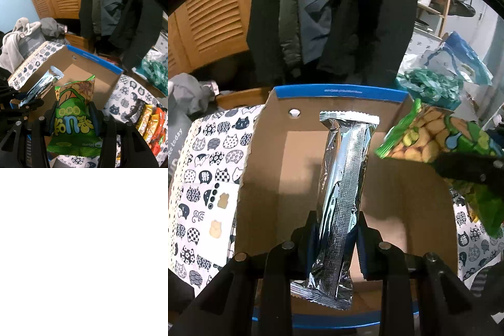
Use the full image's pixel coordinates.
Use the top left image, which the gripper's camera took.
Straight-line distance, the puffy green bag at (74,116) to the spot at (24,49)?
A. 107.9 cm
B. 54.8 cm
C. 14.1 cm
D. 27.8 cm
B
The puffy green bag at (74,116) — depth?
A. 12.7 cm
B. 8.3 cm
B
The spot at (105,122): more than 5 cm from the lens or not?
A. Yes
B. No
A
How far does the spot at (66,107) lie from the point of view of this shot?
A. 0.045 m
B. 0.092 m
B
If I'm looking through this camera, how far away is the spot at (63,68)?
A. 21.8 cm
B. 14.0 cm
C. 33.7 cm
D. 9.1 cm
C
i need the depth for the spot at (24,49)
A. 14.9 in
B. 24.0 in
A
